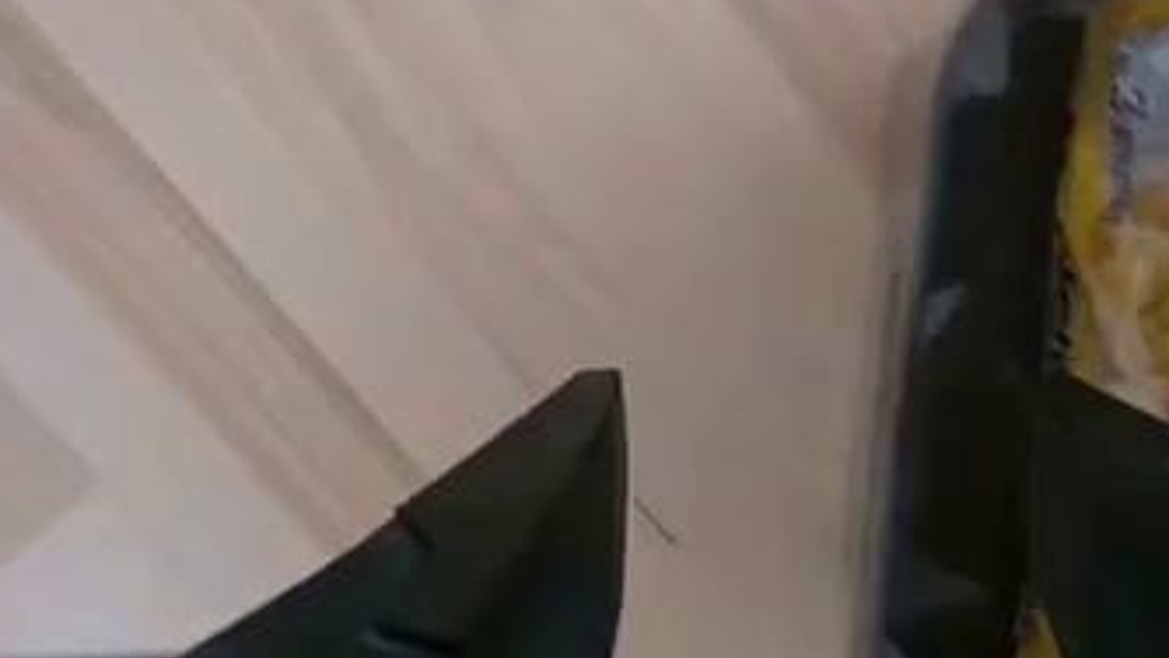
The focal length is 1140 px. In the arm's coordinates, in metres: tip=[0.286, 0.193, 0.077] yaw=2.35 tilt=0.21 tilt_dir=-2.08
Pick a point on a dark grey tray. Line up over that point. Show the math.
Dark grey tray: at (939, 302)
Spot straight below the gripper: (829, 259)
Gap right in the picture ≈ 0.019 m
Gap up in the picture ≈ -0.006 m
Picture right, in the arm's axes = (cos(yaw), sin(yaw)) = (cos(2.35), sin(2.35)) = (-0.703, 0.711)
Picture up, in the arm's axes = (-sin(yaw), cos(yaw)) = (-0.711, -0.703)
Move = gap right × picture right + gap up × picture up = 0.019 × (-0.703, 0.711) + (-0.006) × (-0.711, -0.703) = (-0.009, 0.018) m
New position = tip + move = (0.286, 0.193) + (-0.009, 0.018) = (0.277, 0.211) m
Distance to move = √((-0.009)² + 0.018²) = 0.02012 m
Lined up before moving (within 0.02 m)? 0.02012 ≥ 0.02, so no
